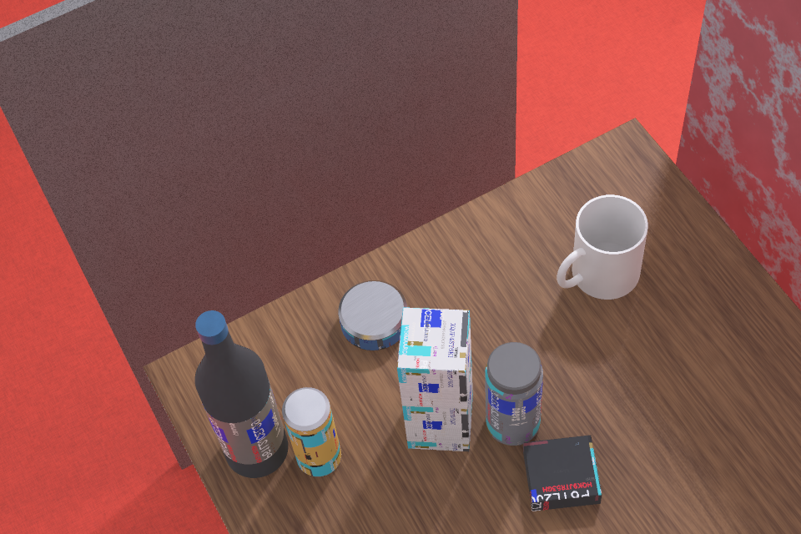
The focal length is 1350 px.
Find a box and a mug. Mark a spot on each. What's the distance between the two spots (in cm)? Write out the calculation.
Box: at (435, 378), depth ≈ 142.9 cm
Mug: at (609, 234), depth ≈ 170.3 cm
Difference across the image ≈ 27.6 cm
Depth difference = 170.3 − 142.9 = 27.4 cm
Distance = √(difference across the image² + depth difference²) = √(27.6² + 27.4²) = 38.9 cm
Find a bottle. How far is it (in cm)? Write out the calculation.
Position in the image: (239, 401)
Opposite edges: (203, 404), (269, 383)
Apparent size = √((269 − 203)² + (404 − 383)²) = 69 px
Actual size ≈ 7.3 cm
Depth = focal length × actual size / apparent size = 1350 × 7.3 / 69 = 142.8 cm
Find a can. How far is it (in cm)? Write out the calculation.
Position in the image: (312, 431)
Opposite edges: (290, 437), (335, 426)
Apparent size = √((335 − 290)² + (437 − 426)²) = 46 px
Actual size ≈ 5.2 cm
Depth = focal length × actual size / apparent size = 1350 × 5.2 / 46 = 152.6 cm
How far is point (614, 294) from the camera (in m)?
1.671
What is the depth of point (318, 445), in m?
1.504
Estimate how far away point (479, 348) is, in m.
1.654
